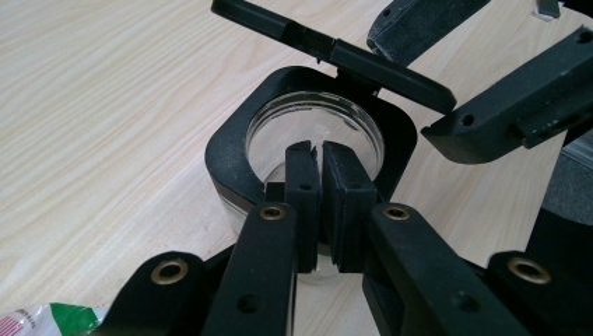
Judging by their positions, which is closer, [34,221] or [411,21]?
[411,21]

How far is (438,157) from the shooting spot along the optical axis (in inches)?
8.91

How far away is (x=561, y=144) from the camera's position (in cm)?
24.0

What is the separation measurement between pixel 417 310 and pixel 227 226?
0.507ft

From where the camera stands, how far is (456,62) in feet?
0.930

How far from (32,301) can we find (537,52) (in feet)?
1.465

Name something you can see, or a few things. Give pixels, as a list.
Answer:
- small clear container [313, 140]

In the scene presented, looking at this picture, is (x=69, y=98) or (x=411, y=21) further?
(x=69, y=98)

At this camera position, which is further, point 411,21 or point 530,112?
point 411,21

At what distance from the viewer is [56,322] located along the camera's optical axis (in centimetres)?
11.6

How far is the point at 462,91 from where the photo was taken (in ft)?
0.865

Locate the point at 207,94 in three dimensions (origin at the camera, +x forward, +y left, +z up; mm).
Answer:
(246, 72, 60)

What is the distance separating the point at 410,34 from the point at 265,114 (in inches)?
2.45

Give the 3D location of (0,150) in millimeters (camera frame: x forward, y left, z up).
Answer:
(210, 206, 12)

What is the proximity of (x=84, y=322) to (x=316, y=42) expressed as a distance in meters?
0.140

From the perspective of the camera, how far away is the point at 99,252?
0.178 m

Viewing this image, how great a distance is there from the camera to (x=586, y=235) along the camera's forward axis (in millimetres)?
279

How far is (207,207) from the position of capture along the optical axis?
0.196m
